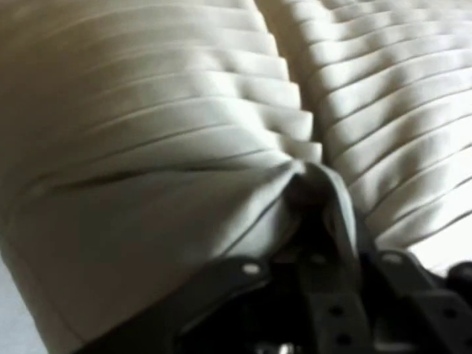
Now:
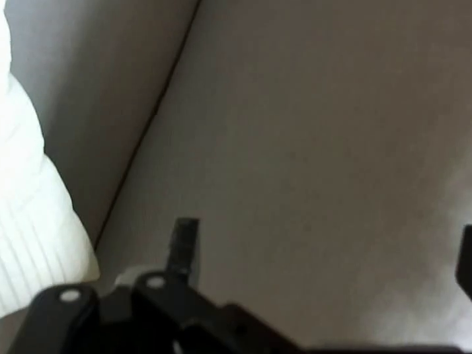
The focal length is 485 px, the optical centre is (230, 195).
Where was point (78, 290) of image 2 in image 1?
on the gripper
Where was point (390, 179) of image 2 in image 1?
out of view
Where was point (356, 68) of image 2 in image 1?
out of view
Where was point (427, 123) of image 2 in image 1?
out of view
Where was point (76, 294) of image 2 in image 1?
on the gripper
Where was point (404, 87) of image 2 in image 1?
out of view
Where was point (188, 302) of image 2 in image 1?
on the gripper
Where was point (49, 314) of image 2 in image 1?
on the gripper
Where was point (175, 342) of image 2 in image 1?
on the gripper
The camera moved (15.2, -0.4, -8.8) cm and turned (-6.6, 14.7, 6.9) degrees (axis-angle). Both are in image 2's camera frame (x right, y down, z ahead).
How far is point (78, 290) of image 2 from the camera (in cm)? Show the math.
Same point in image 1: it moves with the camera, so can't triangulate
Depth ≈ 10.9 cm
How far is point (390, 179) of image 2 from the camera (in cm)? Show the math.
Same point in image 1: out of view, so can't triangulate
Depth ≈ 40.3 cm
